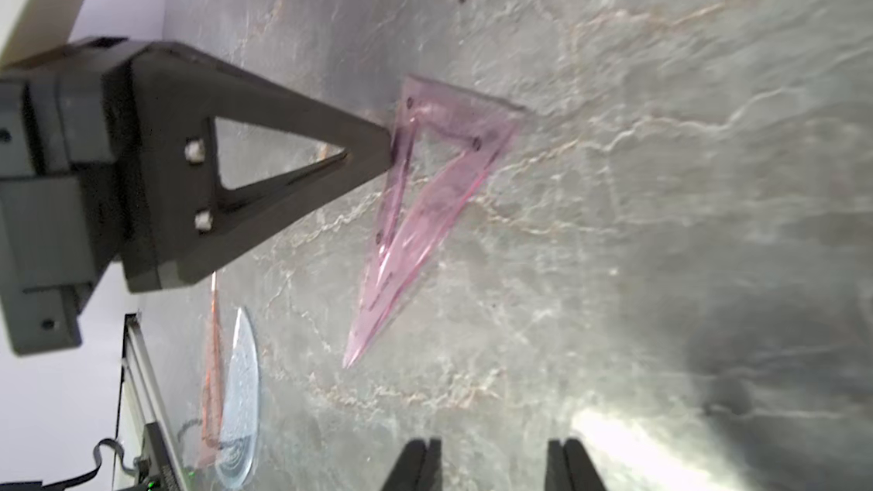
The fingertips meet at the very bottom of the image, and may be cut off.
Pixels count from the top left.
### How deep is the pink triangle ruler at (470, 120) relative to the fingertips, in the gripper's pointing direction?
Roughly 0.10 m ahead of the tips.

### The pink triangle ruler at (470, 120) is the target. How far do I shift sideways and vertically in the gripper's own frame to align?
It's 0.01 m left and 0.03 m up.

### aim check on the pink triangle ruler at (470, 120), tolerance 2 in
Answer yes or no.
Yes

